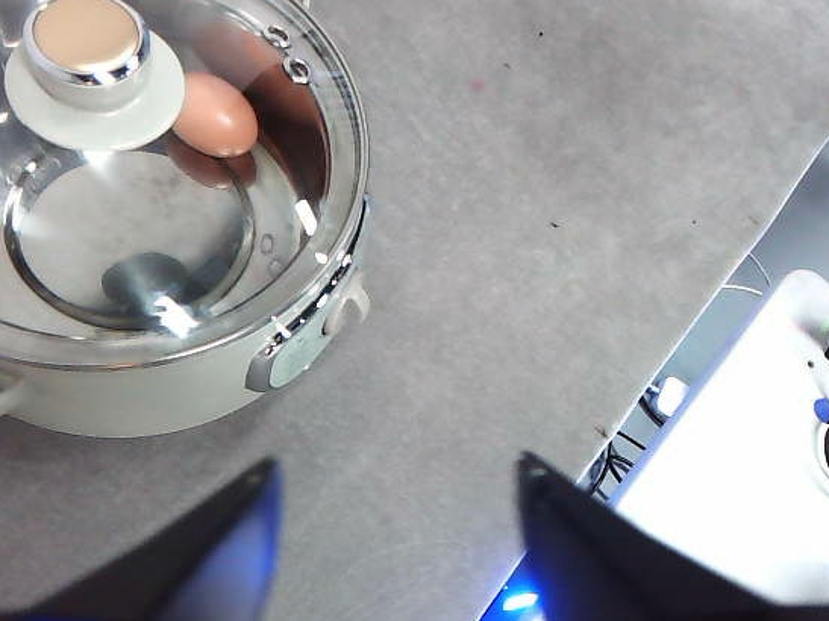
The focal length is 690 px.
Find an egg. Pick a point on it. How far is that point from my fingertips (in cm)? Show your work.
Where the fingertips would meet: at (397, 477), depth: about 13.3 cm
Egg: at (215, 115), depth: about 40.0 cm
Ahead = object depth - fingertip depth = 40.0 - 13.3 = 26.7 cm
Right of the fingertips: about -10.5 cm
Down from the fingertips: about -15.6 cm
Distance = sqrt(ahead^2 + right^2 + down^2) = sqrt(26.7^2 + (-10.5)^2 + (-15.6)^2) = 32.7 cm
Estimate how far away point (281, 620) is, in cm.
38.9
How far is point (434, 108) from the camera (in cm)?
53.7
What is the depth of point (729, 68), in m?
0.628
